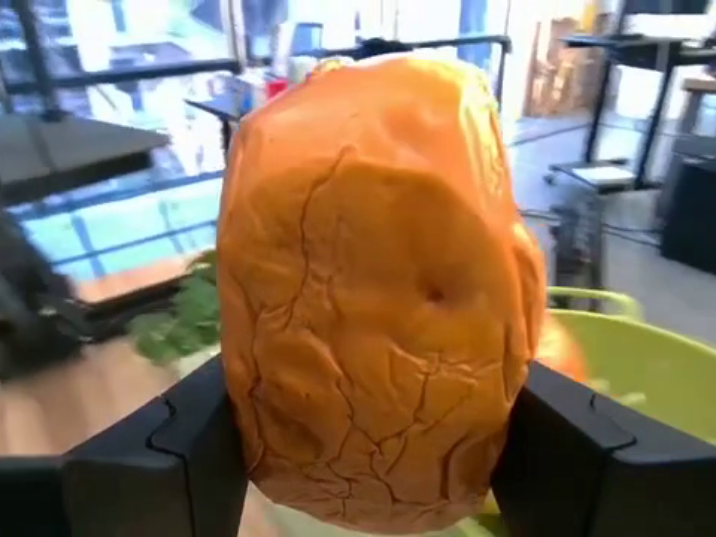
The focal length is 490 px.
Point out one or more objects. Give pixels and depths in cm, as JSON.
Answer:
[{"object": "bowl", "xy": [625, 375], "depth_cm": 25.0}]

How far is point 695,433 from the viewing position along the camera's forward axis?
22.8 cm

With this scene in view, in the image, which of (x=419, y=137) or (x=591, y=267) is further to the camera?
(x=591, y=267)

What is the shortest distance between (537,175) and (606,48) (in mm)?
958

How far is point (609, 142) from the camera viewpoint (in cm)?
351.1

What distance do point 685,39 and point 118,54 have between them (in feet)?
11.250

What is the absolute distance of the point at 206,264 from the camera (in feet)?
1.778

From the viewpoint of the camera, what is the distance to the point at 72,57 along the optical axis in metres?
3.009

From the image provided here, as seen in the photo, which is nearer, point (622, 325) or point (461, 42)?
point (622, 325)

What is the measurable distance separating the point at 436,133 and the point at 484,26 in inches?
202.87

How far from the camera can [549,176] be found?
368.6 centimetres

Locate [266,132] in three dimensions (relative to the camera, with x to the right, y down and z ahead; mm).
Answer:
(-14, -20, 71)

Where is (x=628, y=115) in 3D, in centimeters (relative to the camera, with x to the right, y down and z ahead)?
(182.5, -103.5, 338.3)

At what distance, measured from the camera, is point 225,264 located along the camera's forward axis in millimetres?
72

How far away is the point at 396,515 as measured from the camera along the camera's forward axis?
0.084 metres

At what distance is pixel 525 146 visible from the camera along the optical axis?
4442 millimetres

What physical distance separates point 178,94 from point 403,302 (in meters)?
3.761

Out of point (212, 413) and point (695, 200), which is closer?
point (212, 413)
